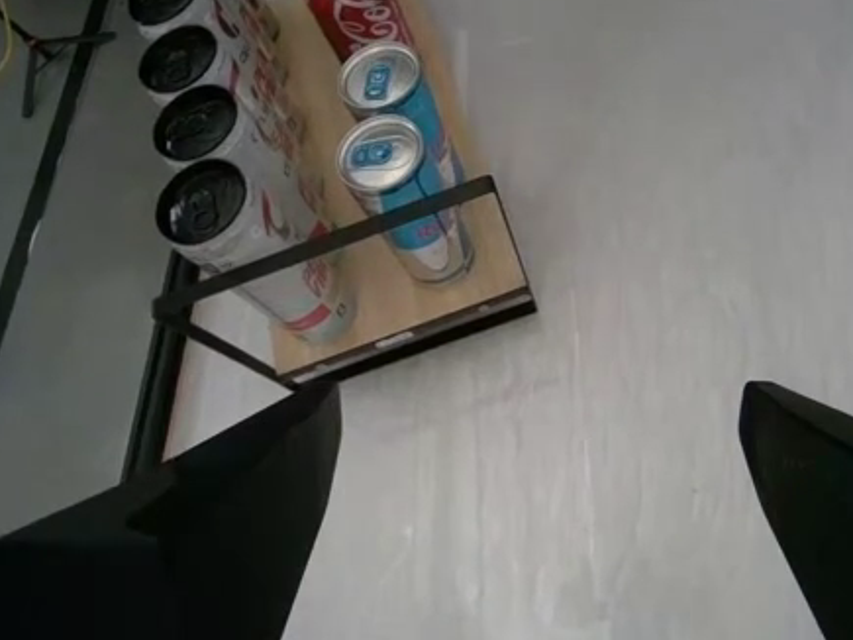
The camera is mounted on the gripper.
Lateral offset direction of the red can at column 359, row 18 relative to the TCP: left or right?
left

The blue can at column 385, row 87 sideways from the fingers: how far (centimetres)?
left 6.6 centimetres

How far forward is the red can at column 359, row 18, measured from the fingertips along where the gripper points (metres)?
0.414 metres

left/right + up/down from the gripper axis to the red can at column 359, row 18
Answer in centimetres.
left 9.8 centimetres, up 8.9 centimetres

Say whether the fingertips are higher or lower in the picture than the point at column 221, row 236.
lower

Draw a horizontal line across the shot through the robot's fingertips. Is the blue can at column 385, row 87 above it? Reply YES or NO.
YES

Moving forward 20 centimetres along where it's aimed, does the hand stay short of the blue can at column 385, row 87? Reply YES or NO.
YES

